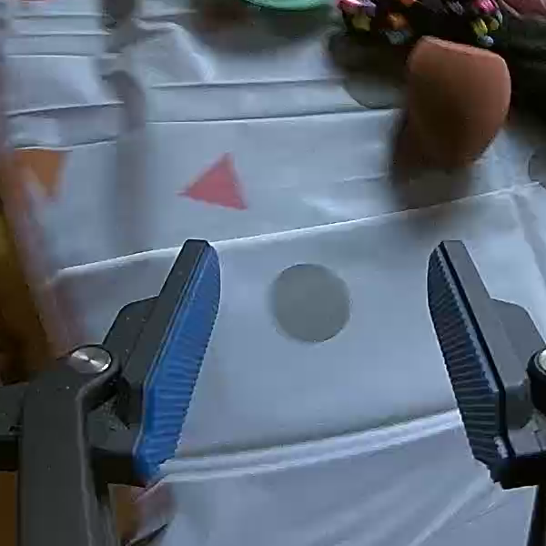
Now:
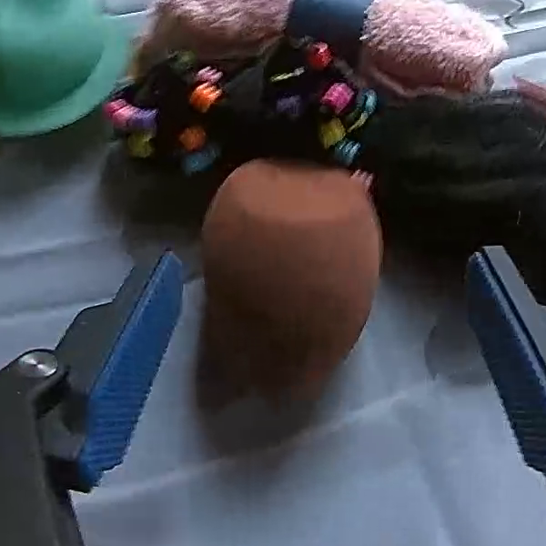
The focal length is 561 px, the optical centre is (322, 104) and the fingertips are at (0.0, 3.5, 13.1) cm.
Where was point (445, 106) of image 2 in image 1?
[542, 24]
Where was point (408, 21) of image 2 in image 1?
out of view
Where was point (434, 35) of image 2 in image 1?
out of view
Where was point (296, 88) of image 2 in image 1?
[460, 0]
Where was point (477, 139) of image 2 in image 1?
out of view
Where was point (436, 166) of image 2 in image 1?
[539, 54]
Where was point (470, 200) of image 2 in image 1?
out of view
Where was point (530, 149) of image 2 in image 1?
out of view
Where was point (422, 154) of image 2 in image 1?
[531, 46]
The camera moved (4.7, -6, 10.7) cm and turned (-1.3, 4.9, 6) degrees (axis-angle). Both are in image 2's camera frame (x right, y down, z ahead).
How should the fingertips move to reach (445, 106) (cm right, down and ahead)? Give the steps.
Match in image 1: (542, 24)
Lens distortion: too large to triangulate
Estimated depth ≈ 17.7 cm
Right of the camera = (x - centre x) × depth / focal length = (445 - 322) × 17.7 / 561 = 3.9 cm
Down from the camera = (y - centre y) × depth / focal length = (106 - 104) × 17.7 / 561 = 0.1 cm
From the fingertips = (right, down, depth) - fingertips = (3.9, 0.1, 17.7) - (0.0, 3.5, 13.1) = (3.9, -3.4, 4.6) cm
Would closing now pinch that exact spot? no
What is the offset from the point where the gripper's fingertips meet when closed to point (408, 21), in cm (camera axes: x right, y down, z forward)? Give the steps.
Match in image 1: out of view, so can't triangulate
Estimated depth ≈ 18.9 cm
Right of the camera = (x - centre x) × depth / focal length = (408 - 322) × 18.9 / 561 = 2.9 cm
Down from the camera = (y - centre y) × depth / focal length = (21 - 104) × 18.9 / 561 = -2.8 cm
From the fingertips = (right, down, depth) - fingertips = (2.9, -2.8, 18.9) - (0.0, 3.5, 13.1) = (2.9, -6.3, 5.8) cm
Would closing now pinch that exact spot? no
